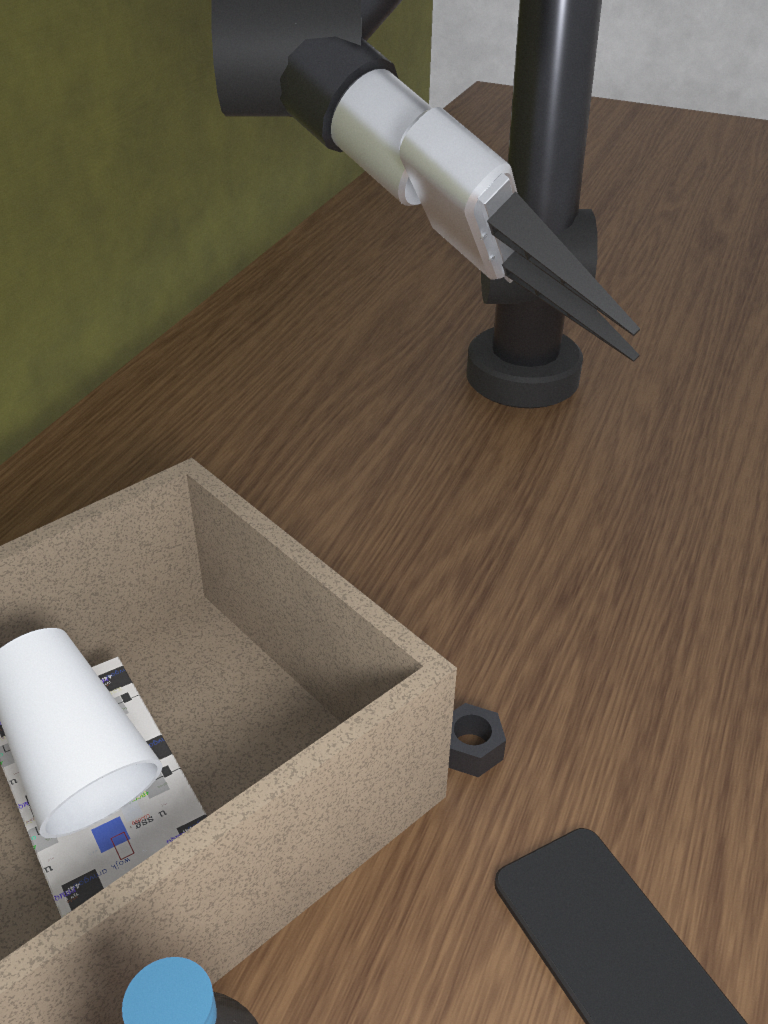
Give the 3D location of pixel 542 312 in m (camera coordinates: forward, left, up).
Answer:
(0.916, -0.148, 0.186)

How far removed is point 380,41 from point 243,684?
128.5 cm

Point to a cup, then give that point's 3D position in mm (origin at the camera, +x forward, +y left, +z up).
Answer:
(68, 735), at (508, 163, -116)

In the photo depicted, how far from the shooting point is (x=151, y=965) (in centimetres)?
33.9

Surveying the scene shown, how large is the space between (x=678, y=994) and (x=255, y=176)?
114.6 centimetres

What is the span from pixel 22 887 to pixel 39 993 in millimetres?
155

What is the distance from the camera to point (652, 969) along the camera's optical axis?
0.524 m

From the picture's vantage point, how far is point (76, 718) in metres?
0.515

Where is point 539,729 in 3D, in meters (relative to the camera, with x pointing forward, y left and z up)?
(0.657, -0.104, -0.145)

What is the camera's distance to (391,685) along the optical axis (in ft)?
1.897

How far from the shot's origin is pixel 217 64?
0.627 m

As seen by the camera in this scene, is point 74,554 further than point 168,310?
No

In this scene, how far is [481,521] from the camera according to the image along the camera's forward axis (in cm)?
82.4

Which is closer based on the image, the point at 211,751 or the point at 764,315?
the point at 211,751

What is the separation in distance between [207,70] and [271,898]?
0.998 meters

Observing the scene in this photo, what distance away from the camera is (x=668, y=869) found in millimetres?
578

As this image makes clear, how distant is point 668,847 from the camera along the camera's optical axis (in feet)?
1.935

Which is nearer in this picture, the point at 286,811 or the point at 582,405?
the point at 286,811
